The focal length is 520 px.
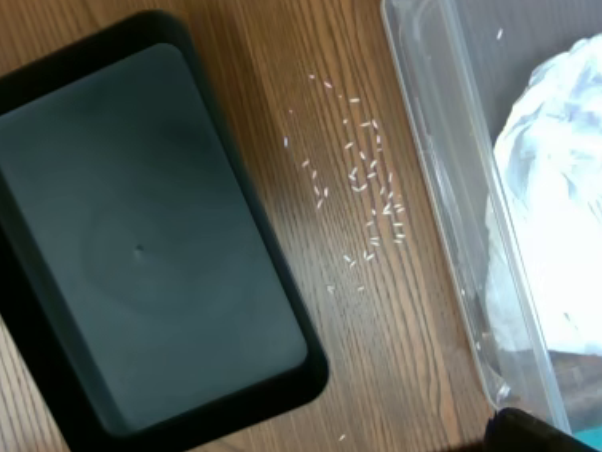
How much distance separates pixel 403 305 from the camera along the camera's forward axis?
0.386m

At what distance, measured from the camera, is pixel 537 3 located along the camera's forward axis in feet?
1.204

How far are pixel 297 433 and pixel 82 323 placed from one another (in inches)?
7.14

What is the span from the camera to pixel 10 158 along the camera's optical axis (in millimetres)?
343

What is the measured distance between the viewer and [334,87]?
1.190 feet

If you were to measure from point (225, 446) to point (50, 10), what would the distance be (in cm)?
33.7

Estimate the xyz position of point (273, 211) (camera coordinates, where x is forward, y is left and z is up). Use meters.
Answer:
(0.368, 0.020, 0.010)

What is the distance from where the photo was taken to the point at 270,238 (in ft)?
1.211

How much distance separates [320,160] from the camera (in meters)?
0.367

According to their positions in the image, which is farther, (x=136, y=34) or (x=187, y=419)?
(x=187, y=419)

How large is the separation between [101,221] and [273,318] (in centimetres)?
14.2

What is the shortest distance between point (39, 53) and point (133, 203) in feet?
0.394

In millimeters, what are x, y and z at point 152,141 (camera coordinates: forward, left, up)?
(352, 103, 58)

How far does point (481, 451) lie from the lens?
15.93 inches

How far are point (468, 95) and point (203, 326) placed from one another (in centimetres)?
22.9

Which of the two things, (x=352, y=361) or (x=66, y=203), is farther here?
(x=352, y=361)

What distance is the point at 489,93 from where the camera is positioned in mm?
369

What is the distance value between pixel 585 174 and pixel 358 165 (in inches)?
5.48

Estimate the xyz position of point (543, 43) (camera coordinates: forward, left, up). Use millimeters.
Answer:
(370, -160, 121)

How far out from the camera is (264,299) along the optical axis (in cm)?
37.3
